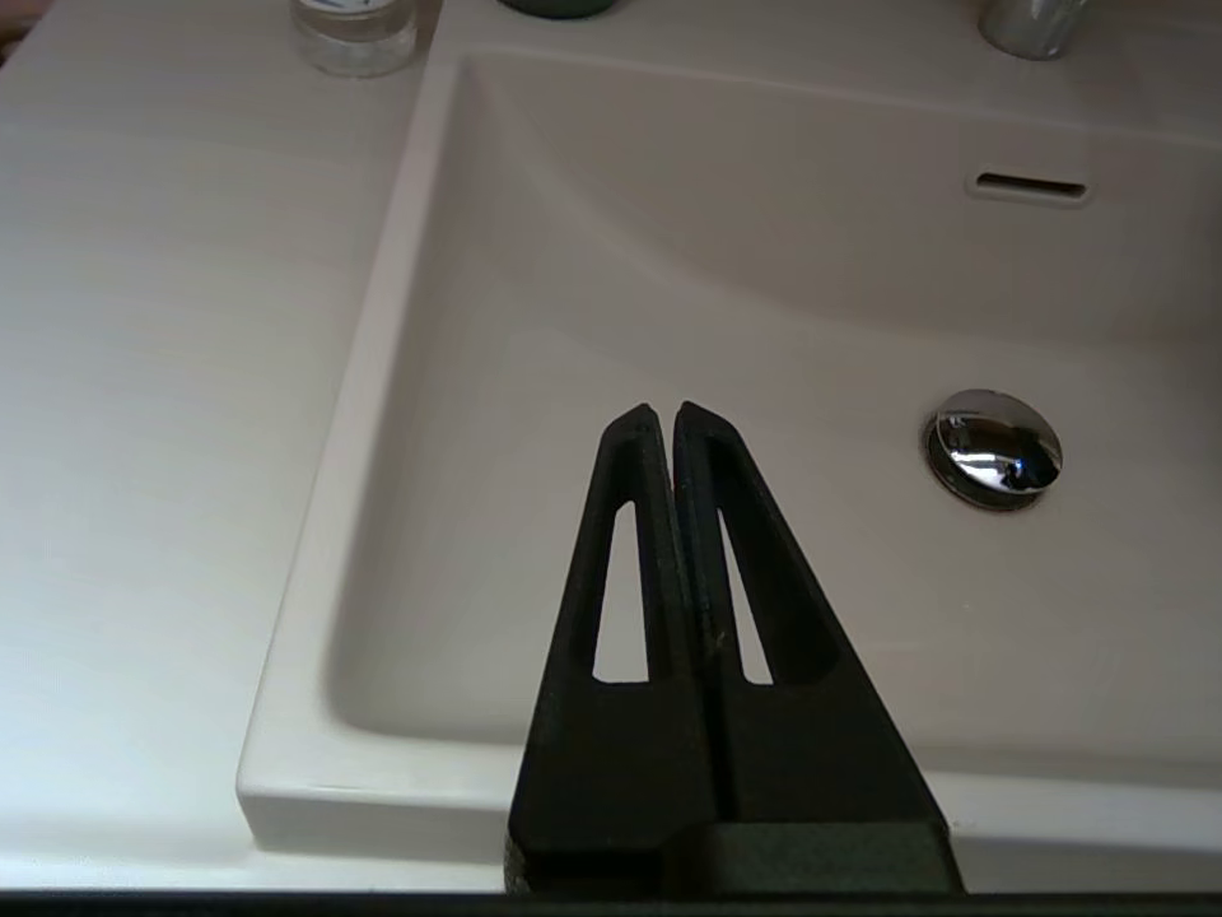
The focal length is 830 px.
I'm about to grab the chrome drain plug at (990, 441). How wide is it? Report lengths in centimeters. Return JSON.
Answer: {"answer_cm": 6.8}
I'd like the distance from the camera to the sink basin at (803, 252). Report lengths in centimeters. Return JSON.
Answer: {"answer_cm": 44.8}
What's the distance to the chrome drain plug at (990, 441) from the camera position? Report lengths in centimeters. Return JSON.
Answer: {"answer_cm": 43.1}
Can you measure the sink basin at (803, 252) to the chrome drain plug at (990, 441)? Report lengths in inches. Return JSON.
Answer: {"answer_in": 5.5}
